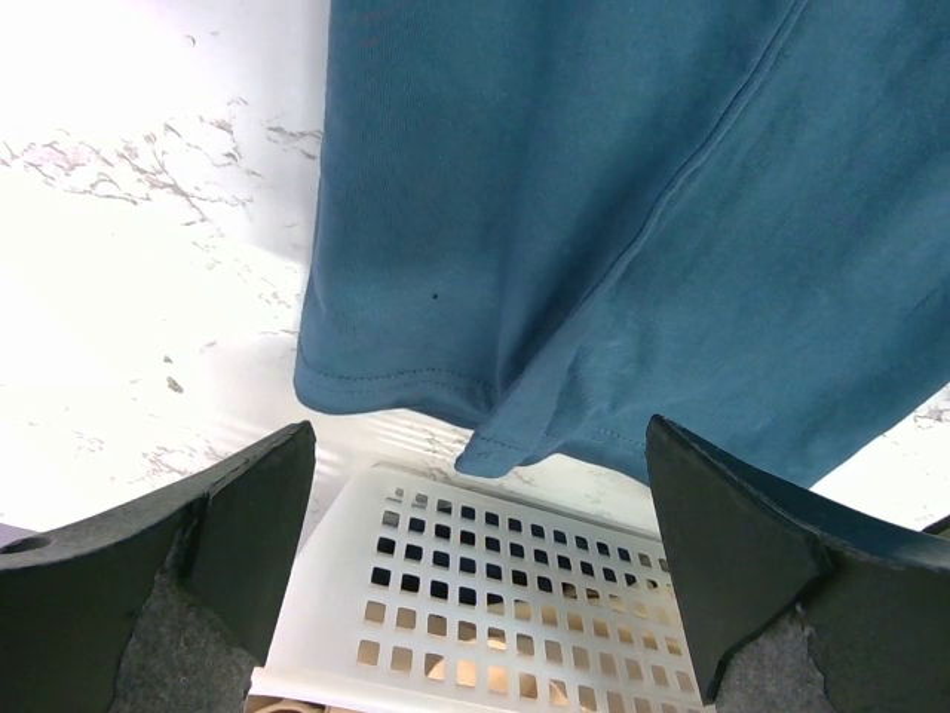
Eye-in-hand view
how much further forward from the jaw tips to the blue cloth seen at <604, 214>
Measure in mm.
51
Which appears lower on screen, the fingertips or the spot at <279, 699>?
The spot at <279, 699>
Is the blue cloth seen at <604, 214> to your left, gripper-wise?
No
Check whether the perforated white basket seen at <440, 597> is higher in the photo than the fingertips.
No
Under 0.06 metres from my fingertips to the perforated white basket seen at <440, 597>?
No
